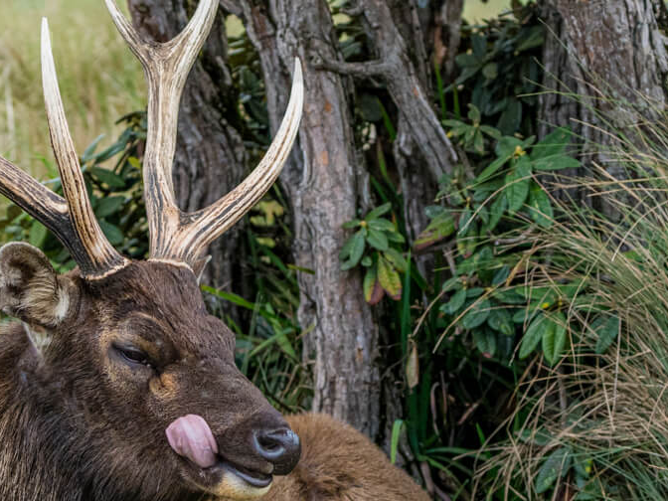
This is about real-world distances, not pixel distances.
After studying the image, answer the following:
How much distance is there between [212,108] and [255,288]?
2.78ft

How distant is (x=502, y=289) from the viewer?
5.53 m

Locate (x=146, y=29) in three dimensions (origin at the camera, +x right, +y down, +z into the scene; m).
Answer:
(-0.77, -0.91, 6.22)

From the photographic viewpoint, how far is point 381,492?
17.6 ft

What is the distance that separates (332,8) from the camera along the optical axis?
6.41 metres

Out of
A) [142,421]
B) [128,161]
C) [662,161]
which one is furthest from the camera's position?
[128,161]

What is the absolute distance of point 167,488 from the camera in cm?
415

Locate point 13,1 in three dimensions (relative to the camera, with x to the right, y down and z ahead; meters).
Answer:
(-2.94, -2.29, 13.76)

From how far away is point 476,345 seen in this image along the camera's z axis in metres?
5.64

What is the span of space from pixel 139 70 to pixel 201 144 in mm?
2849

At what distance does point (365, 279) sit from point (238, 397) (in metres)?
1.80

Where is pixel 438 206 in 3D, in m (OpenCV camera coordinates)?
(0.40, -0.17, 5.82)

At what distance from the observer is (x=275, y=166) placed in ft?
15.7

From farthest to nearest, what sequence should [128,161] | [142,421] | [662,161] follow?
1. [128,161]
2. [662,161]
3. [142,421]

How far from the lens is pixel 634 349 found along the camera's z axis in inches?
210

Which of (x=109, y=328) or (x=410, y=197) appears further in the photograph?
(x=410, y=197)

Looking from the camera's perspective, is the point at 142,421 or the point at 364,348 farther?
the point at 364,348

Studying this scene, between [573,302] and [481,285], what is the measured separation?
0.48m

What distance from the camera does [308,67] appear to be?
19.3ft

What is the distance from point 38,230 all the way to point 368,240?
4.95ft

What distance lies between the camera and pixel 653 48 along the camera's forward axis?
18.5 feet

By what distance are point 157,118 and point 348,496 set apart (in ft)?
4.98

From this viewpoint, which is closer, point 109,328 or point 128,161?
point 109,328
